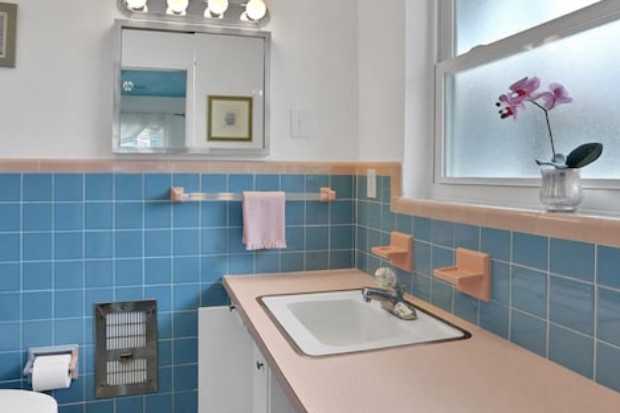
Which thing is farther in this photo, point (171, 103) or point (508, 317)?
point (171, 103)

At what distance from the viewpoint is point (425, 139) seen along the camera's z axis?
1.73 metres

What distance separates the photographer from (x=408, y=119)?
1706 millimetres

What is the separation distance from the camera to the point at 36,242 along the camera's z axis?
1.72 meters

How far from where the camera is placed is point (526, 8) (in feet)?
4.31

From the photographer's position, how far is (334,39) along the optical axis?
204 cm

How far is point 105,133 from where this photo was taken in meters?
1.78

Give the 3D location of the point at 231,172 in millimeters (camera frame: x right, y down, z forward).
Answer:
(-335, -144, 1922)

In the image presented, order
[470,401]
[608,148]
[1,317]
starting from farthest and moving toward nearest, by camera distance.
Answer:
[1,317], [608,148], [470,401]

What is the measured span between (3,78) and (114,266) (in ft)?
2.72

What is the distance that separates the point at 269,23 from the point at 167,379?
1571mm

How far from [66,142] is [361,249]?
1.30 m

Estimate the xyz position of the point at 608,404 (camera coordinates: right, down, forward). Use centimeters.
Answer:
(55, 36, 90)

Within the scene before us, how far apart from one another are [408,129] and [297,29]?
707 millimetres

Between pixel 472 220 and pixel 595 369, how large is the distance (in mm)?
460

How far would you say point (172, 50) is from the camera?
1.82m

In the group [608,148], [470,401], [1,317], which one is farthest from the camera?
[1,317]

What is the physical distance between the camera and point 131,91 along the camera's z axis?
5.83 feet

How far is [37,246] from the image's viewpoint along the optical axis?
5.65 feet

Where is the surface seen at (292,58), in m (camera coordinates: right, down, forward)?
(-0.08, -0.65, 1.99)

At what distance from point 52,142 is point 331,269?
1.27m

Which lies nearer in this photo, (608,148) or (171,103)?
(608,148)
